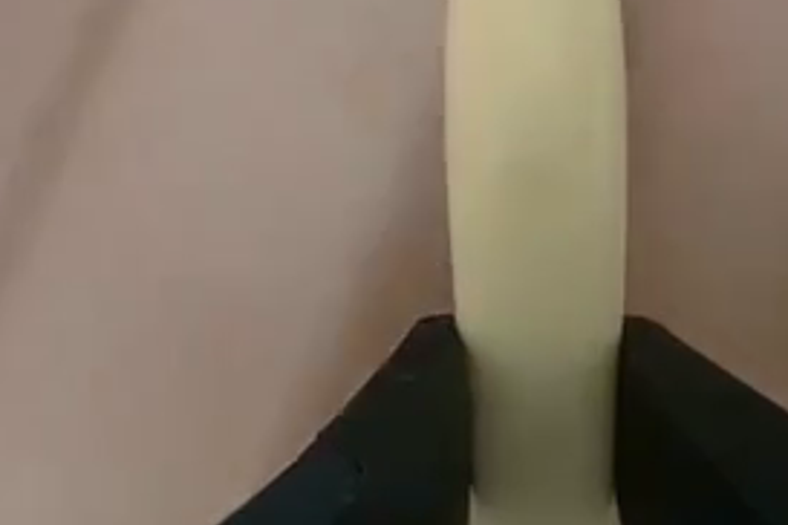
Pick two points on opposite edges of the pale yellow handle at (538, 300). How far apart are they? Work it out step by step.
Physical size ≈ 1.7 cm
Edge pixels: (454, 300), (624, 300)
Apparent size = 624 - 454 = 170 px
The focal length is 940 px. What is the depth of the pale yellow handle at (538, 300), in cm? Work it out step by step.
Distance = focal length · physical size / apparent size = 940 · 1.7 / 170 = 9.4 cm
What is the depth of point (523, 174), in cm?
9.3
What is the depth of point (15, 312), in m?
0.115
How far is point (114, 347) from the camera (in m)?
0.114
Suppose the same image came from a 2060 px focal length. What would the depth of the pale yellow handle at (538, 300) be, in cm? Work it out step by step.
Distance = focal length · physical size / apparent size = 2060 · 1.7 / 170 = 20.6 cm
